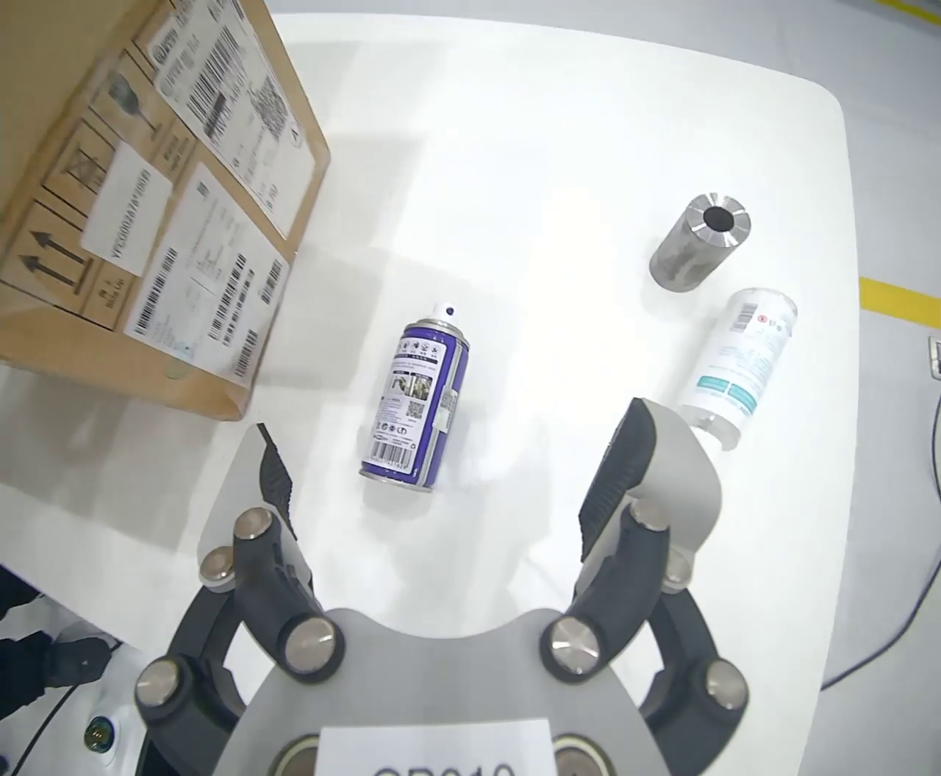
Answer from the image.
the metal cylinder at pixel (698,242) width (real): 0.036 m.
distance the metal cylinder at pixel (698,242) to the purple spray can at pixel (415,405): 0.190 m.
